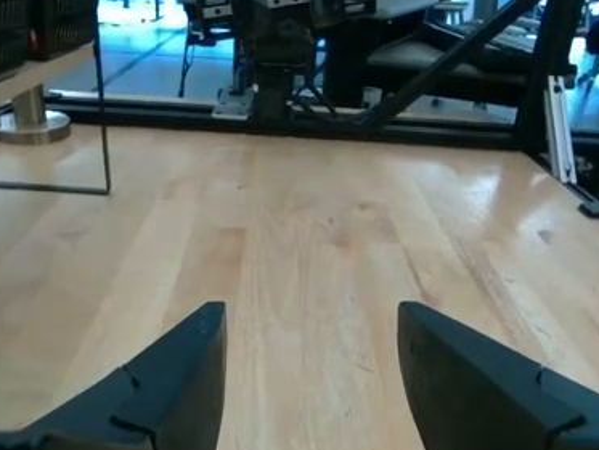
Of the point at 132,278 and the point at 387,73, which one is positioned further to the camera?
the point at 387,73

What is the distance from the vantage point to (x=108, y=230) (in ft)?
1.445

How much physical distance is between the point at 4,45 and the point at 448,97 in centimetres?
75.1

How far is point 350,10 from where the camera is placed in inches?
21.24

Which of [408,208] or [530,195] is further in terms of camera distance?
[530,195]

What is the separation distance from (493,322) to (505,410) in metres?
0.327

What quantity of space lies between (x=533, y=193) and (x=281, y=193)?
0.933 feet

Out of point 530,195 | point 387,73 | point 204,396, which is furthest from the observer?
point 387,73

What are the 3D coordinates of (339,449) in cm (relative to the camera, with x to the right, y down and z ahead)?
(2.0, 11.4, 26.6)

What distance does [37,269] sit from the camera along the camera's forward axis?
14.92 inches

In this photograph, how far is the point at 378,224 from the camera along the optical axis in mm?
497

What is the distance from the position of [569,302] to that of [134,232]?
352 millimetres

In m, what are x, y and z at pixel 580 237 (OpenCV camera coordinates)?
(0.265, 0.012, 0.509)

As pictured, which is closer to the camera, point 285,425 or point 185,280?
point 285,425

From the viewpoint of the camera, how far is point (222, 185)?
21.42 inches

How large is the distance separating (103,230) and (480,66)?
2.290ft

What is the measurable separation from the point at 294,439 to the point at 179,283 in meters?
0.158

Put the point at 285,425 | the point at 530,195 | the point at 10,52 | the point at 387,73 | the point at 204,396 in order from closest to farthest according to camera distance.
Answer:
the point at 204,396, the point at 285,425, the point at 10,52, the point at 530,195, the point at 387,73

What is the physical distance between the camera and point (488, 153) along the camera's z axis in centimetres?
71.5

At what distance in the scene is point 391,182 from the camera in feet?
1.938

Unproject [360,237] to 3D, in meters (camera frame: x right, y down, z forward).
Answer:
(0.053, 0.011, 0.471)

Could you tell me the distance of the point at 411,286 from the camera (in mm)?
405

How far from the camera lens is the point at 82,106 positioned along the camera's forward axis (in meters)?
0.702
